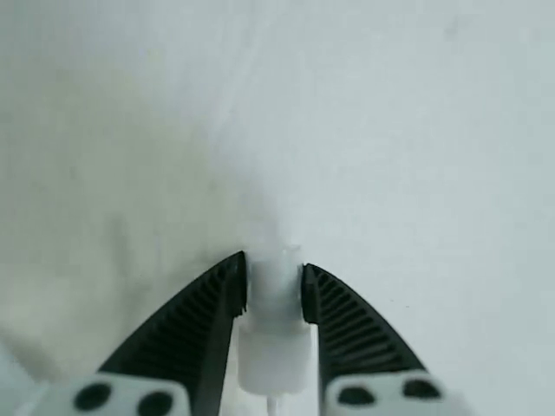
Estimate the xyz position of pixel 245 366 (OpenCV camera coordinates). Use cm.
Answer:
(-1.3, 5.2, 13.0)

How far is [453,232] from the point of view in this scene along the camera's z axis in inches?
6.53

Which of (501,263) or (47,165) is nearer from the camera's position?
(47,165)

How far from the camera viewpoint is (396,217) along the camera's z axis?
0.516 feet

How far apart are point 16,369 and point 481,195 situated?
183 mm

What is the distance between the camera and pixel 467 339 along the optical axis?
172mm

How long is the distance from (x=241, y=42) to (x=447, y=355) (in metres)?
0.15

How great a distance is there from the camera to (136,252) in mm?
129

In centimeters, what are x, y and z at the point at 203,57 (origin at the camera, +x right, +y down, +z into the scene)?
(-2.7, -5.0, 13.1)

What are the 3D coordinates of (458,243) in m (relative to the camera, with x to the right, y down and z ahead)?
(0.074, 0.015, 0.167)

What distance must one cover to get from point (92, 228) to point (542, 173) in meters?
0.19

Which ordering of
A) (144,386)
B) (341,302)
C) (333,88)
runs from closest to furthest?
(144,386) < (341,302) < (333,88)

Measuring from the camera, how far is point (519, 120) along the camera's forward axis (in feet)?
0.56

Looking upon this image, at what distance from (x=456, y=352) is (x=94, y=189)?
0.16 m

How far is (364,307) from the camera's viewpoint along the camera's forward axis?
0.11 meters

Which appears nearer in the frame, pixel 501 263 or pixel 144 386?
pixel 144 386

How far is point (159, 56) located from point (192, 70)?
11mm

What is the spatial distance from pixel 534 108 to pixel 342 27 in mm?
97

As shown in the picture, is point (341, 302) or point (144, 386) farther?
point (341, 302)

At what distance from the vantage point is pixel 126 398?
0.07 metres

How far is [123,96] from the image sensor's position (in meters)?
0.12

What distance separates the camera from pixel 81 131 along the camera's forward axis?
12.2 centimetres

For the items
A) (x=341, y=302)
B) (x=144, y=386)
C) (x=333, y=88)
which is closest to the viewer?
(x=144, y=386)
